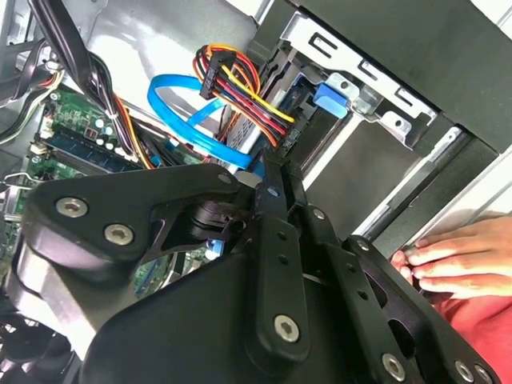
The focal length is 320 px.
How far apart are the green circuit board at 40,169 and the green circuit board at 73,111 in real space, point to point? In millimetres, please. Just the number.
76
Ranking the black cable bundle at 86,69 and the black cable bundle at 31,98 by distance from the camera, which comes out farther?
black cable bundle at 31,98
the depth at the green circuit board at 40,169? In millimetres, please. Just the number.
316
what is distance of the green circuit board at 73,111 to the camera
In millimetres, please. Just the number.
290
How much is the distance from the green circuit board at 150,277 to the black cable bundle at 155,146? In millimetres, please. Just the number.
186
